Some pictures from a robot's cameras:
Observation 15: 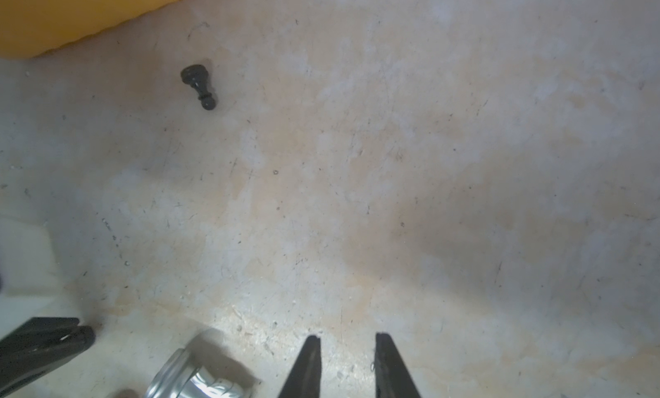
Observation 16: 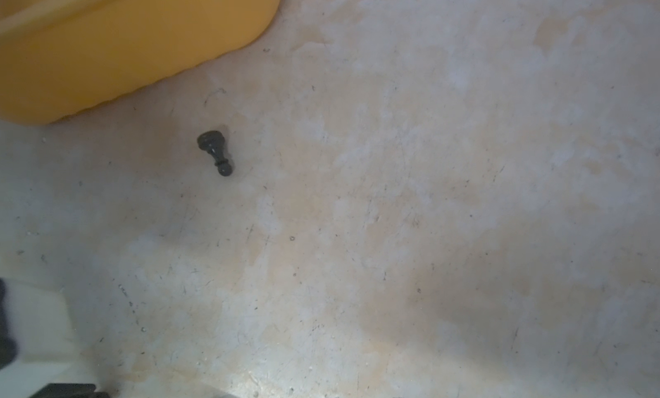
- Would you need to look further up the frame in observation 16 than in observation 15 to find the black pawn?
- no
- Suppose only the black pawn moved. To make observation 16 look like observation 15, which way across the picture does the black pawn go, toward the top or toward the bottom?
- toward the top
